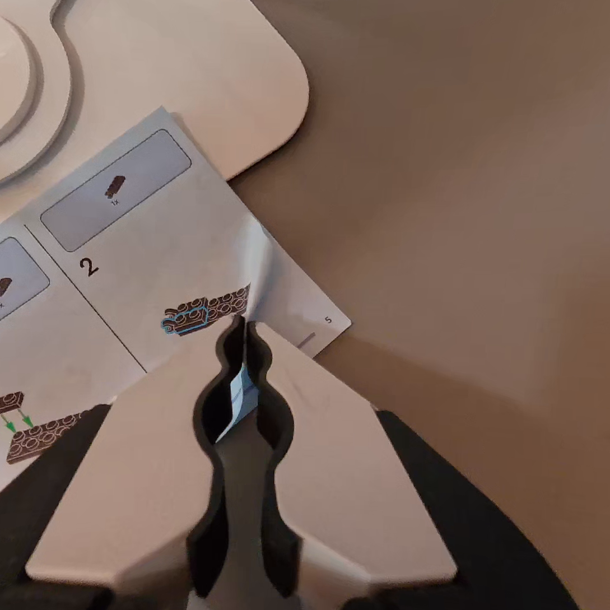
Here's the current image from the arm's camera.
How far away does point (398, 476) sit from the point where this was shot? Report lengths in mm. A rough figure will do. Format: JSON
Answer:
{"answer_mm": 79}
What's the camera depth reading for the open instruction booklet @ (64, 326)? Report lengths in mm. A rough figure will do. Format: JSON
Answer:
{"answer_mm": 142}
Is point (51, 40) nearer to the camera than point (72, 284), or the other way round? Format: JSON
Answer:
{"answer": "point (72, 284)"}
